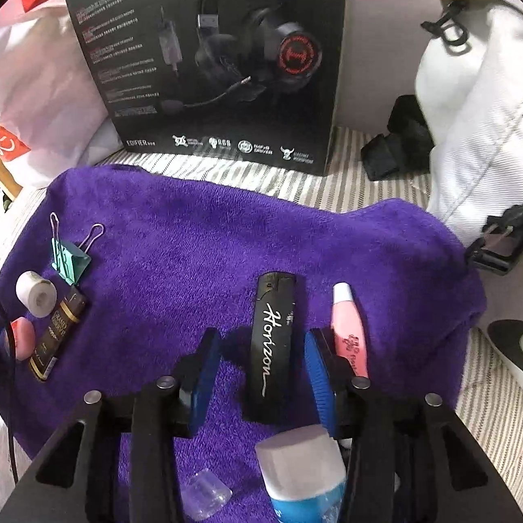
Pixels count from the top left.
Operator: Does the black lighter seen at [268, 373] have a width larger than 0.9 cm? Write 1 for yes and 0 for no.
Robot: 1
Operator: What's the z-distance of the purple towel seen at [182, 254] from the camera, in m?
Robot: That's 0.156 m.
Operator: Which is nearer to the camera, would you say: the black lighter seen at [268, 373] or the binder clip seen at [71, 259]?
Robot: The black lighter is closer to the camera.
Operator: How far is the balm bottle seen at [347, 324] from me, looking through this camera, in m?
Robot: I'd say 0.121 m.
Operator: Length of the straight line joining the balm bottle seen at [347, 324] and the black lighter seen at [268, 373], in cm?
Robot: 4.7 cm
